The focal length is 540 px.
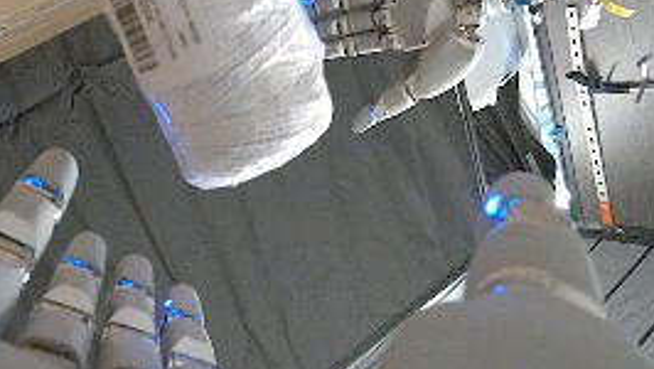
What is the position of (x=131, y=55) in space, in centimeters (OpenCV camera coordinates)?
(-5.4, -3.2, 14.5)

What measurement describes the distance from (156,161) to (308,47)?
2.712ft

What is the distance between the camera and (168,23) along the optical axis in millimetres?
136

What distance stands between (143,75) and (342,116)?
3.341 ft

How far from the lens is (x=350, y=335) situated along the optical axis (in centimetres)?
125.9

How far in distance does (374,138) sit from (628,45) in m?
1.405

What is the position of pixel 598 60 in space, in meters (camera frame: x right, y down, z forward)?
(0.989, -0.413, 2.296)

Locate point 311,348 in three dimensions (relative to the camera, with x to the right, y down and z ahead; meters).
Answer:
(-0.041, 0.341, 1.200)

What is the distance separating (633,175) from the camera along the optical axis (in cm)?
238.3

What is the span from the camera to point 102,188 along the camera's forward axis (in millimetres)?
876

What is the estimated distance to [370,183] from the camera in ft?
4.014

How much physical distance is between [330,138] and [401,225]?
28.0 centimetres

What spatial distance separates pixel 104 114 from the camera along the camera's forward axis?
2.830 feet

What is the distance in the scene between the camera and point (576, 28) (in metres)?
2.300

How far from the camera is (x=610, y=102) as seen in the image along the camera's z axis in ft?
7.588

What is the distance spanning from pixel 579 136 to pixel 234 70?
8.395ft

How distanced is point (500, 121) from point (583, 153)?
0.364 meters

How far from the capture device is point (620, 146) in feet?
7.740
